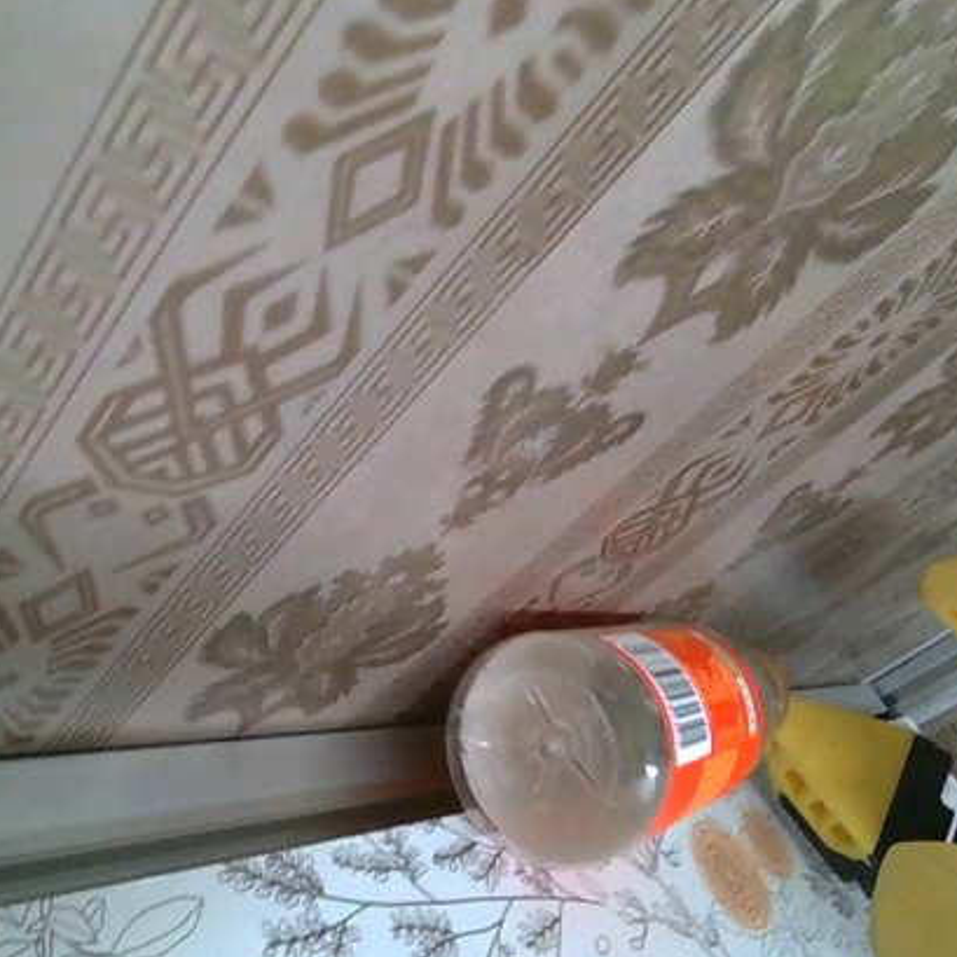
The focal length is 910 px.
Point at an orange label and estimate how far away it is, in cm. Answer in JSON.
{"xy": [703, 684], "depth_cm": 24.0}
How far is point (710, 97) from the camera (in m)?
0.121
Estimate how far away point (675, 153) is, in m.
0.127
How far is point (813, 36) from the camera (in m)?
0.119
